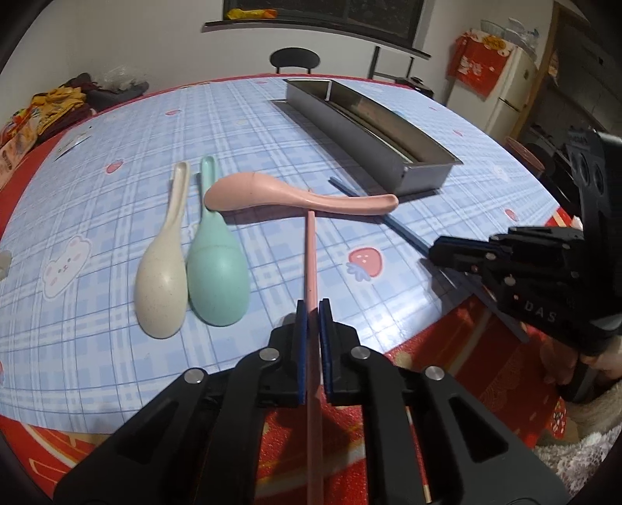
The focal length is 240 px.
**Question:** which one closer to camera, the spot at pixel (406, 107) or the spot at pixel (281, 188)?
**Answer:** spot at pixel (281, 188)

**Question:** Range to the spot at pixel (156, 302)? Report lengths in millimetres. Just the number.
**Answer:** 107

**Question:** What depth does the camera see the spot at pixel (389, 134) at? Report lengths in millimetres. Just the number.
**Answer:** 282

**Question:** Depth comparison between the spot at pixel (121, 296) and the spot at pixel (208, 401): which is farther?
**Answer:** spot at pixel (121, 296)

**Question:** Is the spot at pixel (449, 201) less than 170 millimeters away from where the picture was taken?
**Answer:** No.

